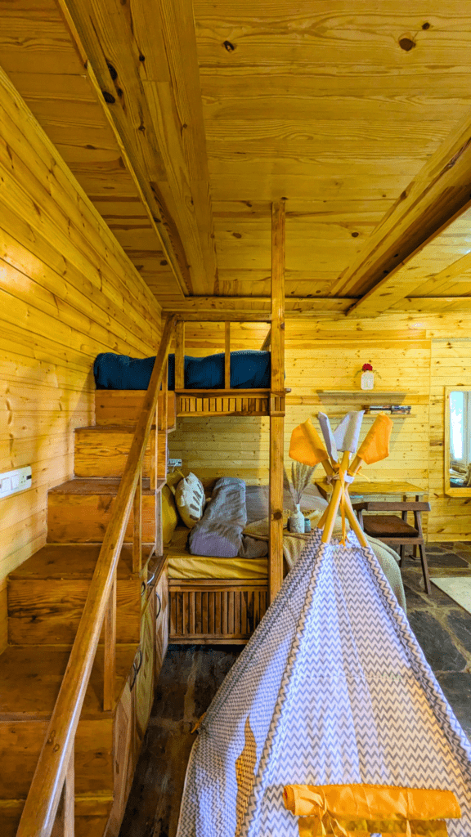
What is the maximum extent of the wooden bed post seen at column 275, row 402 (m)? Round it.
It measures roughly 2.4 meters.
Length of the wooden bed frame seen at column 239, row 596 (longest side) (m)? Round it.
2.7 meters or so.
